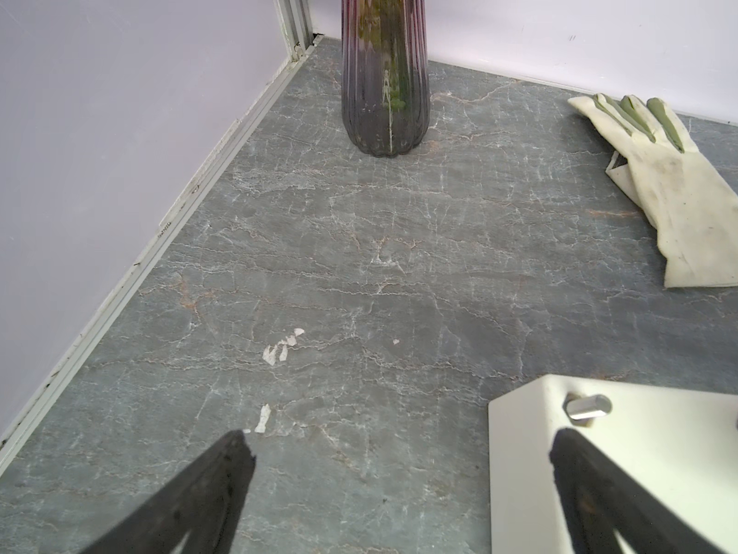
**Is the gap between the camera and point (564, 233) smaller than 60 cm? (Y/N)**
Y

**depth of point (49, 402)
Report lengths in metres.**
I'd estimate 0.275 m.

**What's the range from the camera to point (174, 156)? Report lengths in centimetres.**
Its depth is about 36.9 cm.

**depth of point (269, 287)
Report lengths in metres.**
Somewhere near 0.304 m.

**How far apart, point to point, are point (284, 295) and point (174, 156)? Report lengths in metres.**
Best guess: 0.212 m.

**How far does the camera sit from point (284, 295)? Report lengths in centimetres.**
Depth: 30.0 cm.

